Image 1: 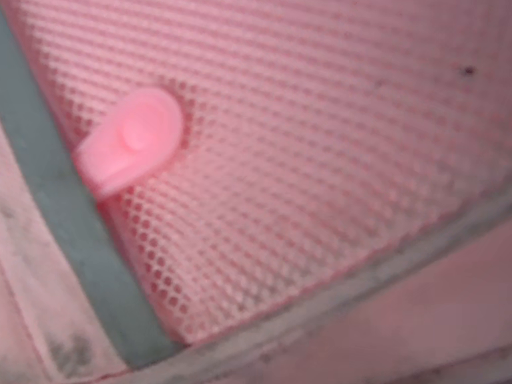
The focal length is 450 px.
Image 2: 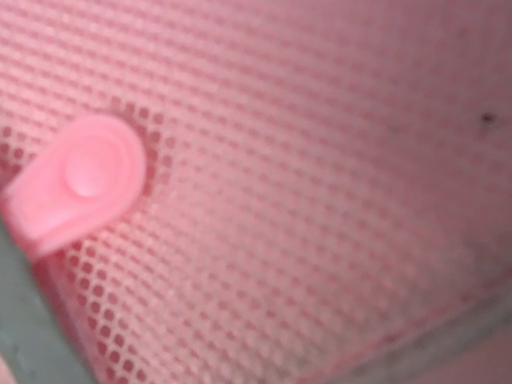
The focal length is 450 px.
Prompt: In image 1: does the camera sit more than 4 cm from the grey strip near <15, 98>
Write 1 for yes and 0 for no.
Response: 1

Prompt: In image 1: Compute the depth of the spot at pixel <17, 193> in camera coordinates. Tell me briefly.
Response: Somewhere near 8 cm.

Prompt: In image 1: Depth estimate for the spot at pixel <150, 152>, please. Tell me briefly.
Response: Somewhere near 8 cm.

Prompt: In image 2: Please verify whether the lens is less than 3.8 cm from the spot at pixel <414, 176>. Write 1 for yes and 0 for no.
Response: 0

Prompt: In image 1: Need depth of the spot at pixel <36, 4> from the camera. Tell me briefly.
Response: Around 9 cm.

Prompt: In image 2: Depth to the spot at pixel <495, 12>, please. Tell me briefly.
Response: The depth is 7 cm.

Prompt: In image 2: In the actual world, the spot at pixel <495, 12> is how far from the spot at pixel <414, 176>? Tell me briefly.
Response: approx 2 cm

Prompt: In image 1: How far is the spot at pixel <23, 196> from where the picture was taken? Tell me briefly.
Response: 8 cm from the camera.

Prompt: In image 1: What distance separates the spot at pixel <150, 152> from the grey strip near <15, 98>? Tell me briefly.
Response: About 3 cm.

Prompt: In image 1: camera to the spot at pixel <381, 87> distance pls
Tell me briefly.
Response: Its depth is about 8 cm.

